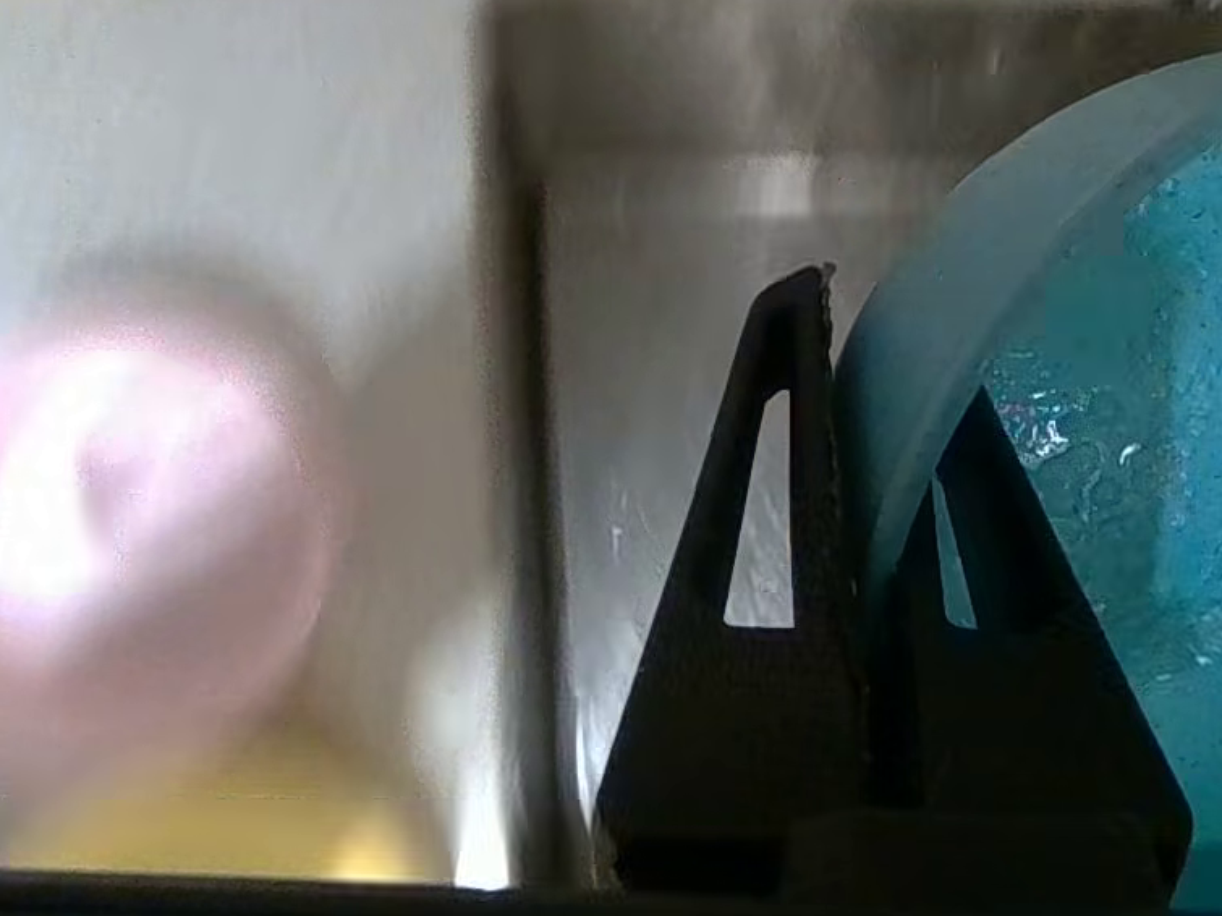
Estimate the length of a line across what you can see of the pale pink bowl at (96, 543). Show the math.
Actual span ≈ 13.7 cm
Edges: (50, 323), (140, 754)
Apparent span = sqrt((140 - 50)^2 + (754 - 323)^2) = 440 px
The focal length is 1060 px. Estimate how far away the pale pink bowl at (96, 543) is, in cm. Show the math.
Distance = focal length * actual span / apparent span = 1060 * 13.7 / 440 = 33.0 cm
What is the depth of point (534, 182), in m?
0.37
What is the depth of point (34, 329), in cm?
33.1
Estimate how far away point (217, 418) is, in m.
0.34
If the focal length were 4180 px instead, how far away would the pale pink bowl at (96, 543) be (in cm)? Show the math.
Distance = focal length * actual span / apparent span = 4180 * 13.7 / 440 = 130.2 cm
